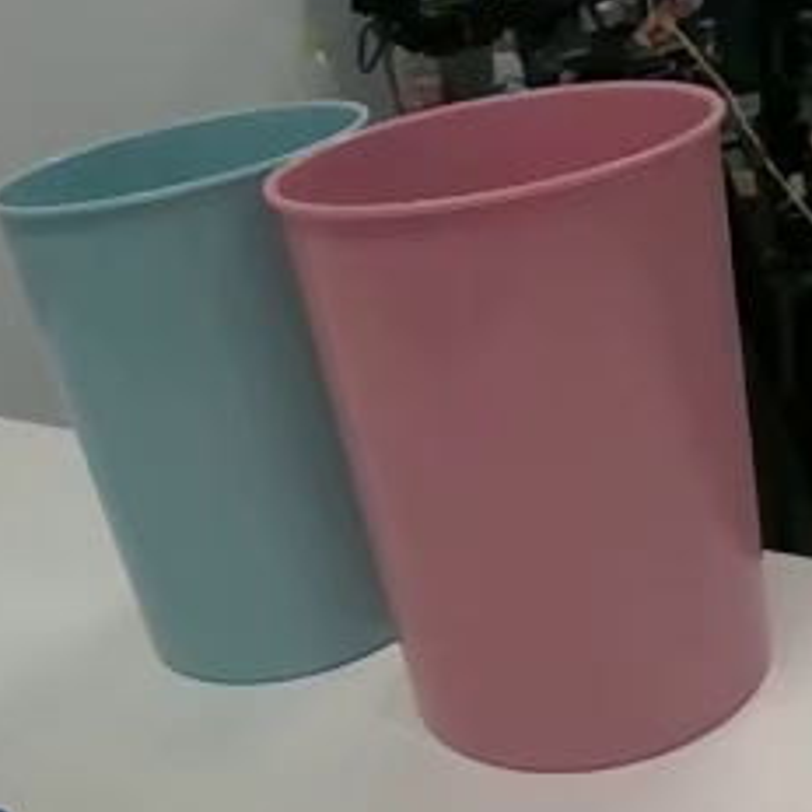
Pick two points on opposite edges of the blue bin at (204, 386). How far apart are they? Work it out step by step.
Actual size ≈ 26.1 cm
Edge pixels: (178, 129), (208, 681)
Apparent size = √((208 - 178)² + (681 - 129)²) = 553 px
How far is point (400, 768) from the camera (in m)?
0.53
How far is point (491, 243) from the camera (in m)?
0.42
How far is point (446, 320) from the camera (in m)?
0.43
